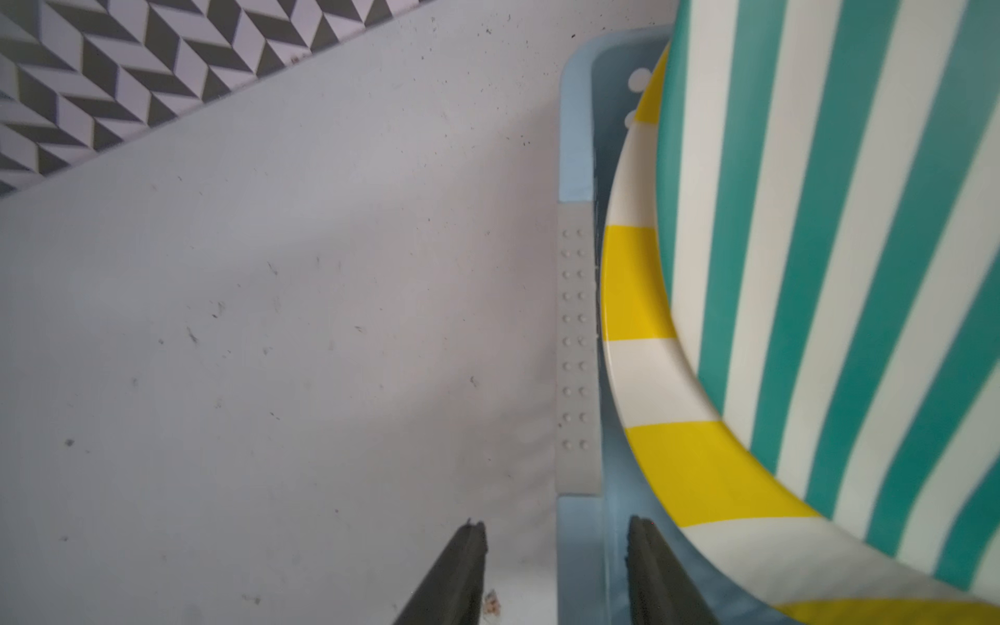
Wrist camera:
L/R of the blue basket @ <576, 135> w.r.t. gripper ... Right.
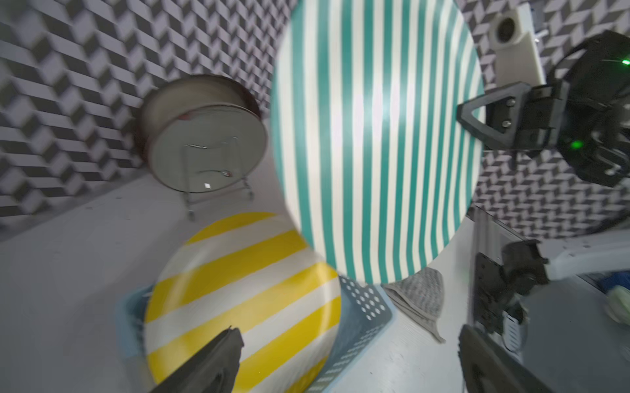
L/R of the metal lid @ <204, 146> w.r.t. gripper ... Left.
